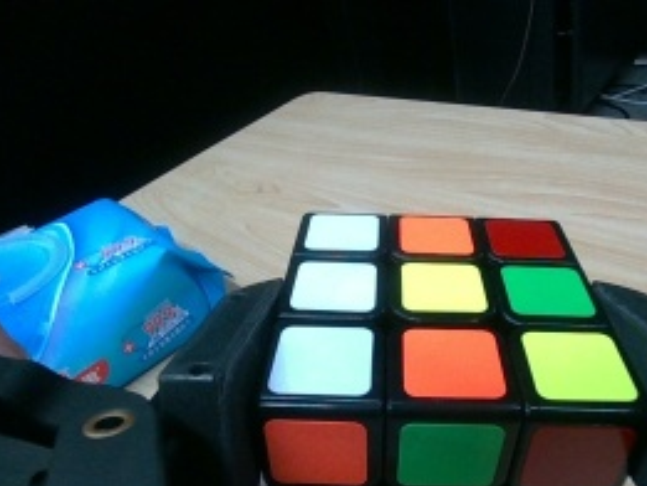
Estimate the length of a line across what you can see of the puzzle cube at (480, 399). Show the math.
Actual size ≈ 5.0 cm
Edges: (269, 359), (642, 430)
Size in the image = sqrt((642 - 269)^2 + (430 - 359)^2) = 380 px
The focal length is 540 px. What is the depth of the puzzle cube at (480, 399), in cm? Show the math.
Depth = focal length * actual size / size in the image = 540 * 5.0 / 380 = 7.1 cm
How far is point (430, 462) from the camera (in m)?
0.07
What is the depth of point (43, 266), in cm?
30.8
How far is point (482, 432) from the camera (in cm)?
6.9
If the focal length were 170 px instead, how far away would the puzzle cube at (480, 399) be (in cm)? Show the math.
Depth = focal length * actual size / size in the image = 170 * 5.0 / 380 = 2.2 cm
